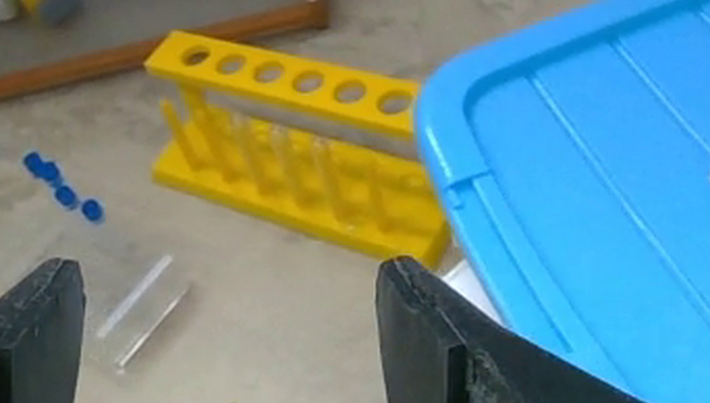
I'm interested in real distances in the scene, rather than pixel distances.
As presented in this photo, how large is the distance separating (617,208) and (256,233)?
0.317 metres

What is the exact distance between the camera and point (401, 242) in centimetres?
59.1

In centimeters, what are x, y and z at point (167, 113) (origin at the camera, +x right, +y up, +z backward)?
(-13.3, 6.2, -61.9)

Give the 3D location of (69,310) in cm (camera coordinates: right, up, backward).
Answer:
(-4.3, -1.6, -13.1)

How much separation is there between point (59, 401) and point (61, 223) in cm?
58.1

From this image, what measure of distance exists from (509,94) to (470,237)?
0.079m

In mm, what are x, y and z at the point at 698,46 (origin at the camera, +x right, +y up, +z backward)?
(149, 68, -413)

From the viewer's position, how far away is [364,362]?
55.5cm

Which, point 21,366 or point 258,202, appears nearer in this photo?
point 21,366

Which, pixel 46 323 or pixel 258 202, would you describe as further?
pixel 258 202

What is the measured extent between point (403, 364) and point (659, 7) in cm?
34.1

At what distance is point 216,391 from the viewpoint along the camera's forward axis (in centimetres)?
55.8

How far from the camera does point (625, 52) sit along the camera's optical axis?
1.367 feet

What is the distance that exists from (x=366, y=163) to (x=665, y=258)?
10.39 inches

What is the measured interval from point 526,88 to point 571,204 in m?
0.067

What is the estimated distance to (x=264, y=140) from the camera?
64.4 cm

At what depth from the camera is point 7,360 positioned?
0.095 metres

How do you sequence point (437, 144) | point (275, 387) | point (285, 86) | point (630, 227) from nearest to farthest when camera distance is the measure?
1. point (630, 227)
2. point (437, 144)
3. point (275, 387)
4. point (285, 86)

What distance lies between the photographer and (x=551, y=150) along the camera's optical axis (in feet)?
1.280

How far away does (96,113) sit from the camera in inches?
29.48

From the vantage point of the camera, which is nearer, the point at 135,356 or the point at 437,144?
the point at 437,144

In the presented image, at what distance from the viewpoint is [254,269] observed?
24.22 inches

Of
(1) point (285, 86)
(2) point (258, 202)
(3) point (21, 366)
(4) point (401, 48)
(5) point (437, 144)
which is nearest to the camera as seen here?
(3) point (21, 366)
